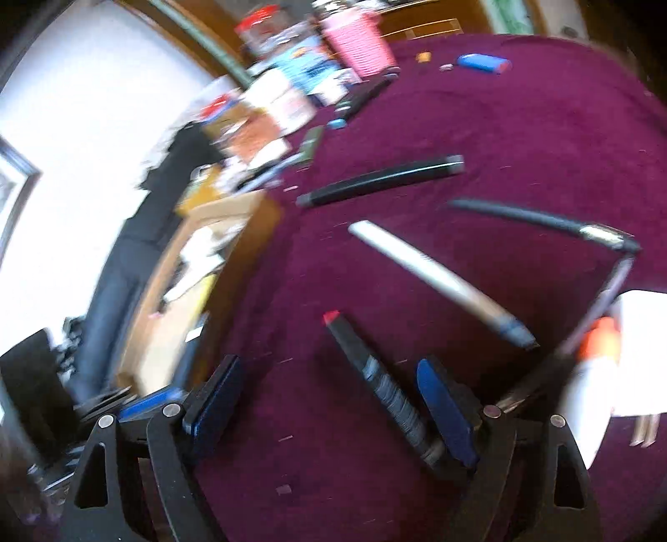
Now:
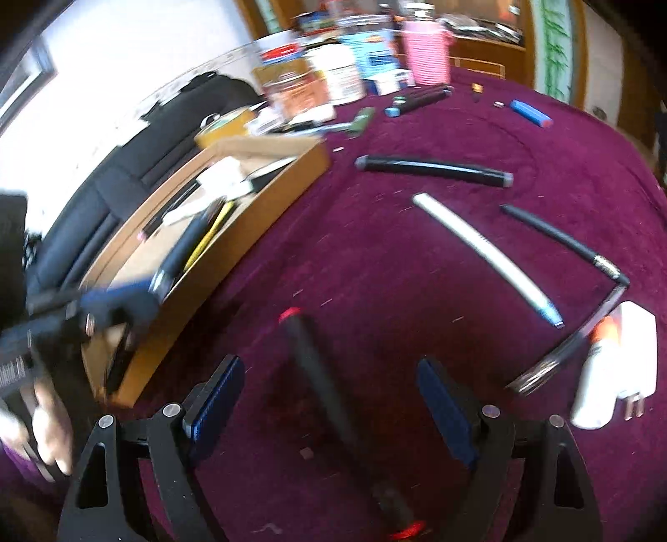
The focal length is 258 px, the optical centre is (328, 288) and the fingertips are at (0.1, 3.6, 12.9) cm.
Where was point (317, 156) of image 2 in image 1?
[267, 208]
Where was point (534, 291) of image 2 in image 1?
[492, 309]
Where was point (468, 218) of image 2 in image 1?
[409, 234]
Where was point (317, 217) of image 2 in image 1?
[275, 273]
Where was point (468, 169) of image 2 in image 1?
[408, 170]
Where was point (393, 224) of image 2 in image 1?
[342, 261]
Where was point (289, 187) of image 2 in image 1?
[247, 250]
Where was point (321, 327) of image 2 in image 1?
[288, 387]
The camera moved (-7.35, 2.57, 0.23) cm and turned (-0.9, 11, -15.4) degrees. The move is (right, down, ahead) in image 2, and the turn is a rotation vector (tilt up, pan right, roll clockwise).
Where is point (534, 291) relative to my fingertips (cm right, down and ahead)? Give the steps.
Same point in image 1: (492, 309)
Lens distortion: too large to triangulate
Depth ≈ 12.9 cm
Right of the camera ≈ 13.5 cm
Down from the camera ≈ 0.2 cm
From the fingertips = (right, down, depth) - fingertips = (13.5, 0.2, 12.9) - (0.1, 3.6, 12.9) = (13.4, -3.4, 0.0) cm
Would closing now pinch that exact spot? no
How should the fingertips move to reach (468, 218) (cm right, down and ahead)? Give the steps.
Same point in image 1: (409, 234)
Lens distortion: too large to triangulate
Depth ≈ 17.3 cm
Right of the camera ≈ 10.8 cm
Down from the camera ≈ -5.4 cm
From the fingertips = (right, down, depth) - fingertips = (10.8, -5.4, 17.3) - (0.1, 3.6, 12.9) = (10.7, -9.0, 4.4) cm
Would closing now pinch that exact spot? no
